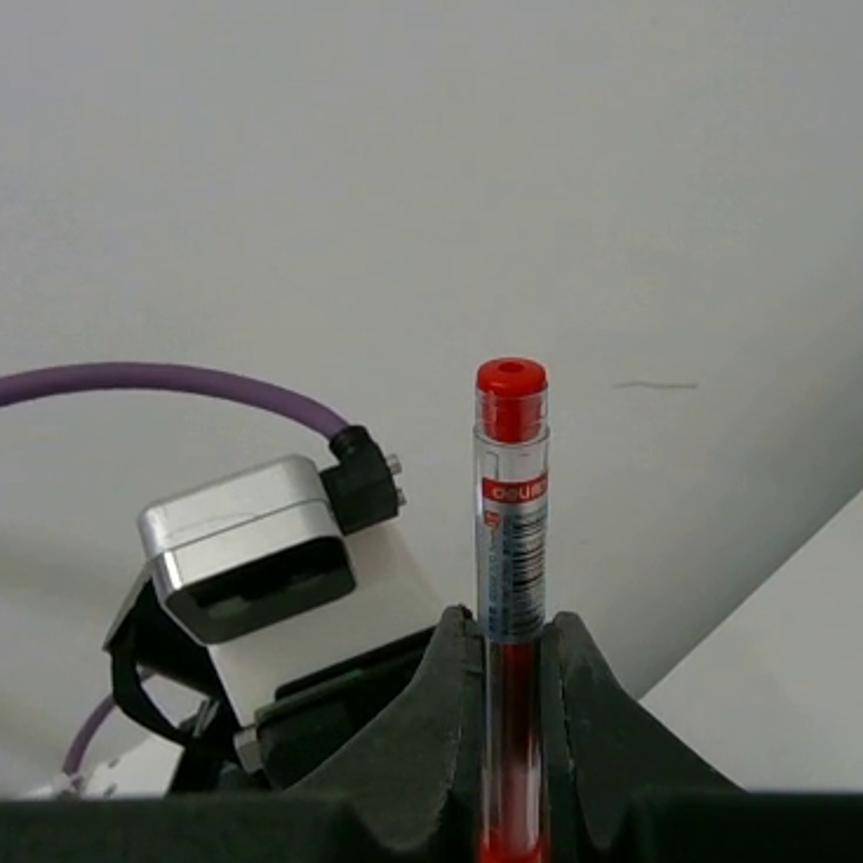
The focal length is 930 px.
Query: Check whether the red pen sits less than 0.07 m away from the jaw tips.
A. No
B. Yes
Result: B
